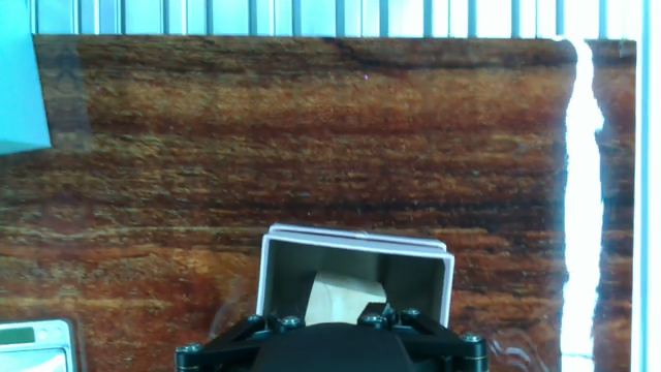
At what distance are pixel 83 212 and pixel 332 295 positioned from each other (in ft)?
0.81

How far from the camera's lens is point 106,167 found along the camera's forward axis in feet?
1.41

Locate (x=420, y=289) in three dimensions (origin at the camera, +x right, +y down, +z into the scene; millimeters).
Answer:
(79, 88, 426)

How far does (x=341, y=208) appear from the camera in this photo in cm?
43.1

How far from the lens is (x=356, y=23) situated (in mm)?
426

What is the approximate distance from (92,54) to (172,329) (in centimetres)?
26.3

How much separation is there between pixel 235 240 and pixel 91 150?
15.6 centimetres

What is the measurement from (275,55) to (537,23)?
0.24 metres

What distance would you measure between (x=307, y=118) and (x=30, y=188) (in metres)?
0.26

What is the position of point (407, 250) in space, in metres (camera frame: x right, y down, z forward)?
(0.056, 0.044, 0.359)

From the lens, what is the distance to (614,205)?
43.0 cm

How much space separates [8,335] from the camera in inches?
16.74

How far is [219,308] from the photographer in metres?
0.43

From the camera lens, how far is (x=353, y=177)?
0.43m

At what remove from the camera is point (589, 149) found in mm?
428

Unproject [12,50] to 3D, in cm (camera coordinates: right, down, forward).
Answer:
(-27.0, -12.0, 39.1)

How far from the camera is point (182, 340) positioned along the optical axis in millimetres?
435

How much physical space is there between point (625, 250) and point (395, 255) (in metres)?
0.21
